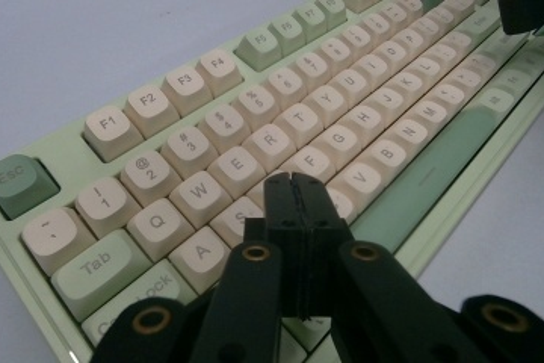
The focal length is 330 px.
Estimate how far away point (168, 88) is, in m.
0.14
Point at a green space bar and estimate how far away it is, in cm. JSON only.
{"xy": [383, 226], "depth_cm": 12.4}
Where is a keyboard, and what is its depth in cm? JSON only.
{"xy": [383, 96], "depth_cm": 16.0}
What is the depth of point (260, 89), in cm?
14.9
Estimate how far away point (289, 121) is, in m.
0.14
